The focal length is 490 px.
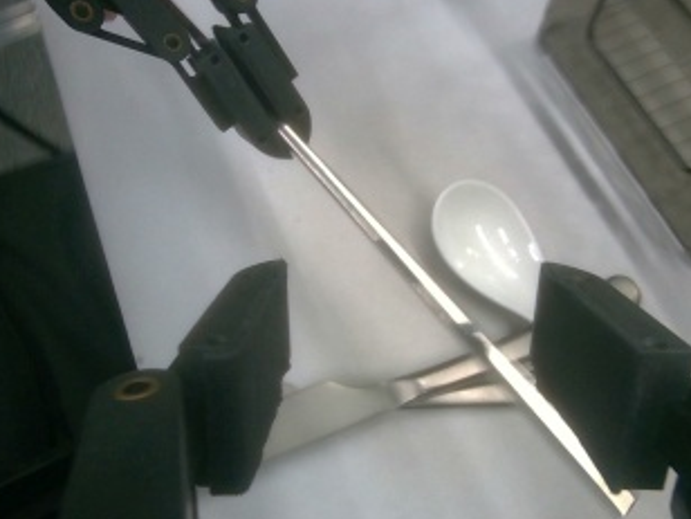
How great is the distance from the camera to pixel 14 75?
1142 mm

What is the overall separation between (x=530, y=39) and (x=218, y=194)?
185mm

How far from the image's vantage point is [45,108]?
110.3 centimetres

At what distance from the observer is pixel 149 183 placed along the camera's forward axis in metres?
0.249

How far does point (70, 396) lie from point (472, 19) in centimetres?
29.5

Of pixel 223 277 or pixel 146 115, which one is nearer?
pixel 223 277

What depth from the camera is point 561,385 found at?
3.38 inches

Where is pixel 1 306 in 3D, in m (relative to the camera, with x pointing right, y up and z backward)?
(-0.194, -0.027, -0.282)

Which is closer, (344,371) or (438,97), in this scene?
(344,371)

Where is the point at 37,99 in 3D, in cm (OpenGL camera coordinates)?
(-68.5, 35.5, -111.4)

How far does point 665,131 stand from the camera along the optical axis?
195 mm

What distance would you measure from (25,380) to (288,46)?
0.226 meters

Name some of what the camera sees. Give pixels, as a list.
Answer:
- rod (398, 248)

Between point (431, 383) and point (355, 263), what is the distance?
0.065 meters

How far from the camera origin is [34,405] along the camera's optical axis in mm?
256

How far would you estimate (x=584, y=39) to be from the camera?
0.721 ft

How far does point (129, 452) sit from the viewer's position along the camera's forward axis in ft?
0.187

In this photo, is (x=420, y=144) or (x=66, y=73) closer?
(x=420, y=144)
